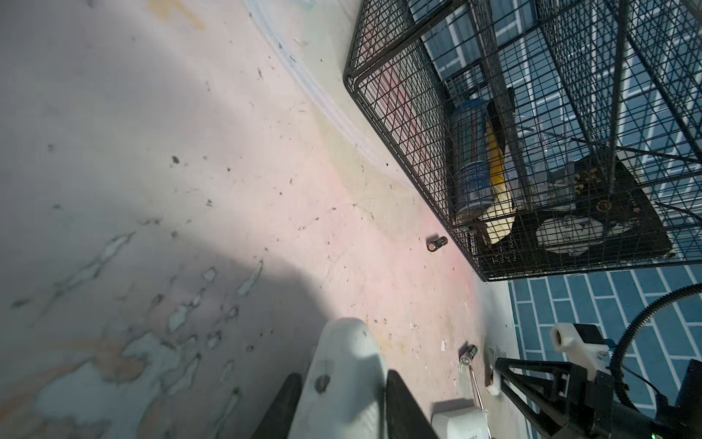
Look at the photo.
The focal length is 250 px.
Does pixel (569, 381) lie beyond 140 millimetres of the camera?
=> Yes.
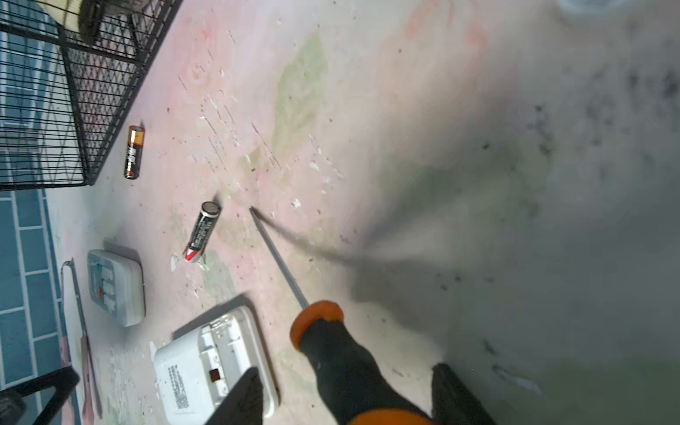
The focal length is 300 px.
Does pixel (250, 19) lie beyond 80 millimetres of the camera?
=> Yes.
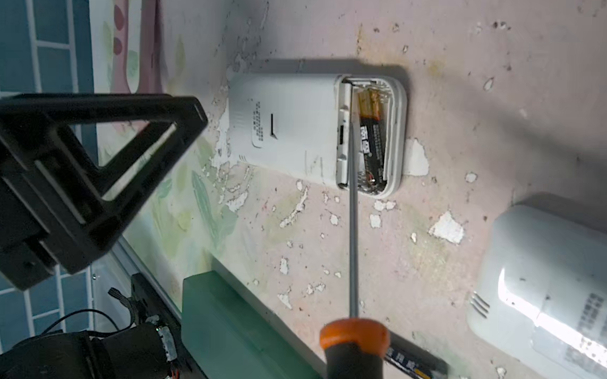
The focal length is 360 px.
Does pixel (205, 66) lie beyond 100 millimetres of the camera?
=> Yes.
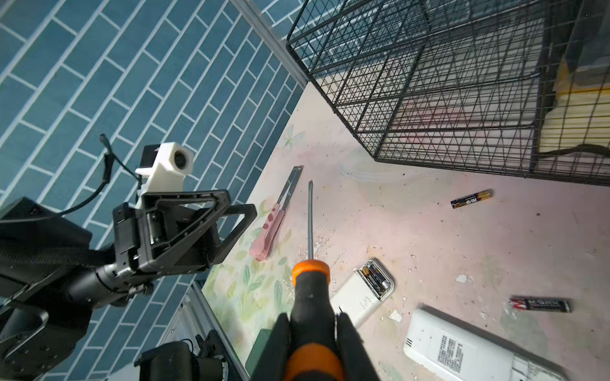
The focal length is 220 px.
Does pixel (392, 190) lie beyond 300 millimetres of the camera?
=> Yes.
